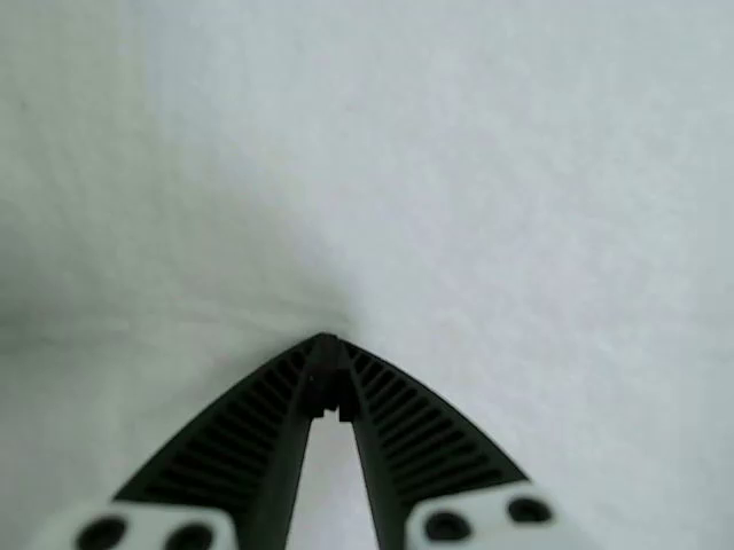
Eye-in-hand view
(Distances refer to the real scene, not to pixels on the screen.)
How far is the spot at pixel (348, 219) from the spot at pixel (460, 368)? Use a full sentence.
Measured in 3D, the distance from the spot at pixel (348, 219) to the spot at pixel (460, 368) is 4.5 centimeters.
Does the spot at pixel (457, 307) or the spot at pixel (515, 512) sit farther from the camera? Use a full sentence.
Of the spot at pixel (457, 307) and the spot at pixel (515, 512), the one farther from the camera is the spot at pixel (457, 307).
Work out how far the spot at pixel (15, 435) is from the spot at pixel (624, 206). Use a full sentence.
The distance from the spot at pixel (15, 435) to the spot at pixel (624, 206) is 15.8 centimeters.
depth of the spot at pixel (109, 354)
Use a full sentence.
Looking through the camera, the spot at pixel (109, 354) is about 12.7 centimeters away.
